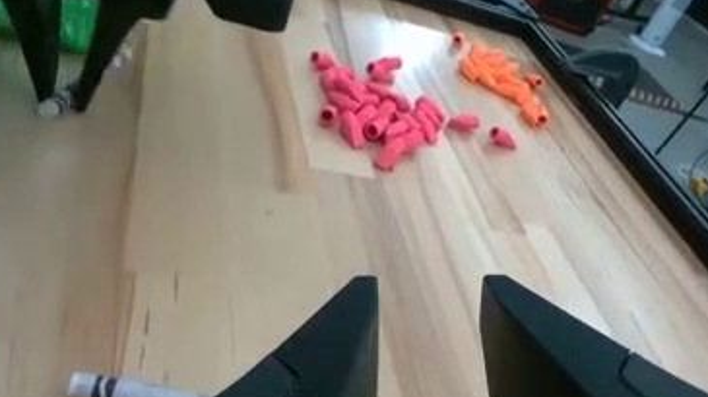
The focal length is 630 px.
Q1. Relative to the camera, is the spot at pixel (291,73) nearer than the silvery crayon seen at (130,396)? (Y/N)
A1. N

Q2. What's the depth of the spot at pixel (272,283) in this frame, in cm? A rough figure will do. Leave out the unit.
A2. 28

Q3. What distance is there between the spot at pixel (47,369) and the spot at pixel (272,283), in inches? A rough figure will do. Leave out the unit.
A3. 4

